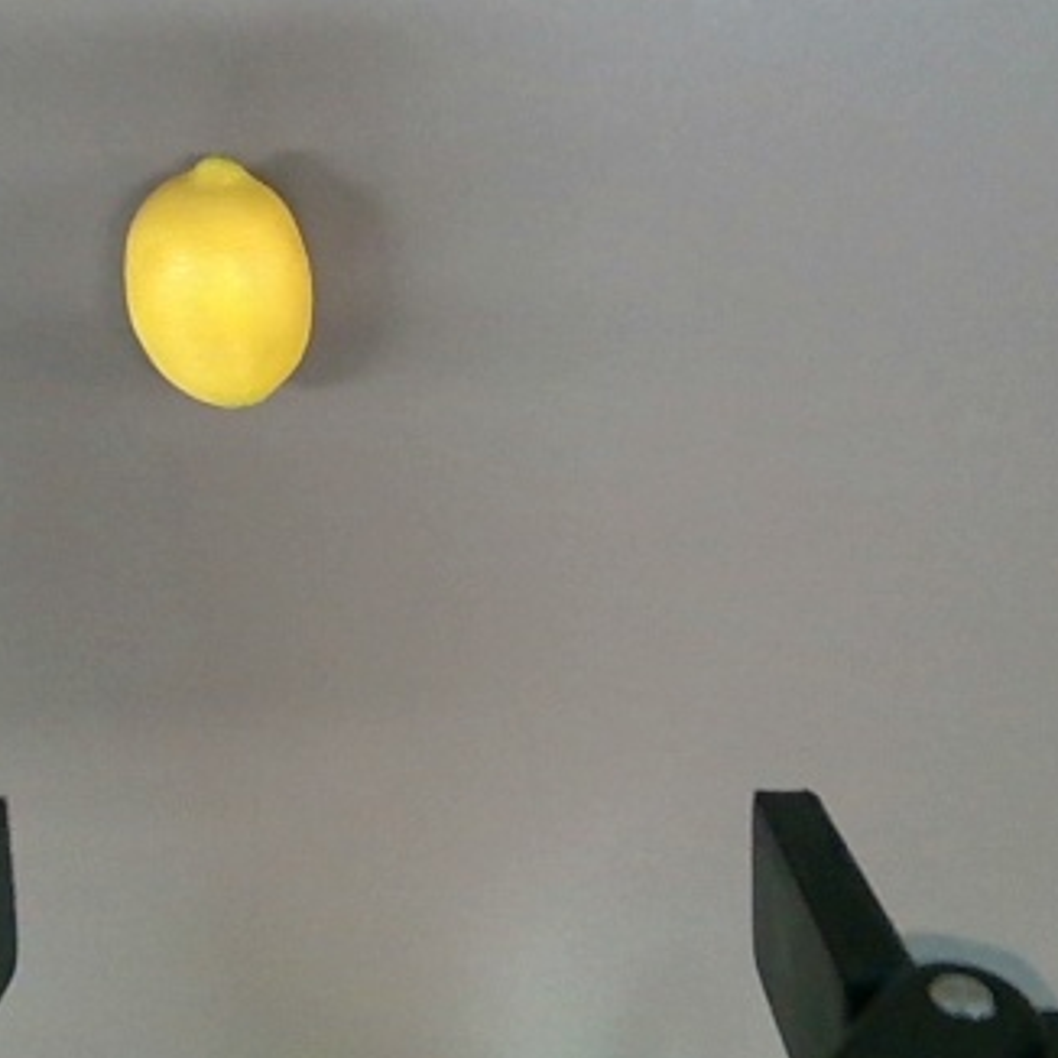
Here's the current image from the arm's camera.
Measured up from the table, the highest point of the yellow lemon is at 57 millimetres.
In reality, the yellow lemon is 65 millimetres wide.
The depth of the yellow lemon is 427 millimetres.
